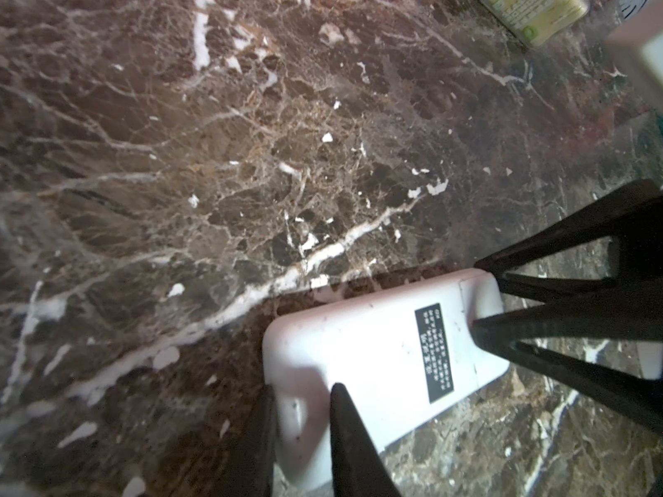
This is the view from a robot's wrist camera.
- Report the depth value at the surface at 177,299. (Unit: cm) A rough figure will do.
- 9 cm
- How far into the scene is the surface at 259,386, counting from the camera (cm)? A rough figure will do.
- 10 cm
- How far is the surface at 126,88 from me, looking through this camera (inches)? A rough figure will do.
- 4 in
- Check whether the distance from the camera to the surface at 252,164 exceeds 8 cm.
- Yes
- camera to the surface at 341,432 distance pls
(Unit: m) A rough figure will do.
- 0.07 m
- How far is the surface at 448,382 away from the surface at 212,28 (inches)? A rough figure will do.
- 7 in
